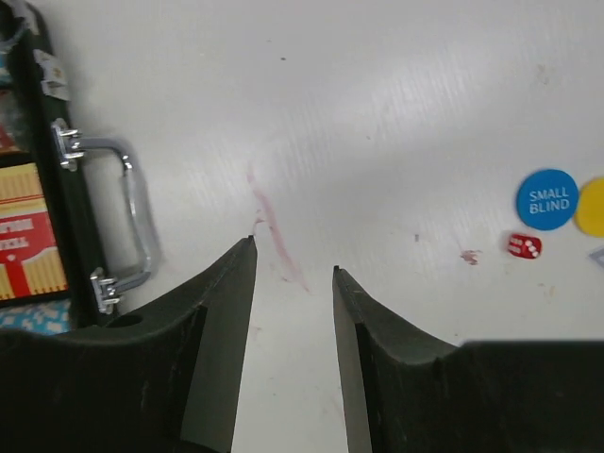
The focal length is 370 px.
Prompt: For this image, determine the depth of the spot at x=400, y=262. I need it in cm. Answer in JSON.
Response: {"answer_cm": 30.3}

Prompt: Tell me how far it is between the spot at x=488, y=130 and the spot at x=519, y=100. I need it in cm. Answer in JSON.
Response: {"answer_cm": 3.3}

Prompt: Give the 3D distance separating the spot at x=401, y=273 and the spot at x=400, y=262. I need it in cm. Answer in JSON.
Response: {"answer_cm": 0.9}

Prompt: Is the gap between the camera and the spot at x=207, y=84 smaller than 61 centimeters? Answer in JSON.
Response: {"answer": true}

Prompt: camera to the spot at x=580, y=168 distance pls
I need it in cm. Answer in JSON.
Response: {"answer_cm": 29.7}

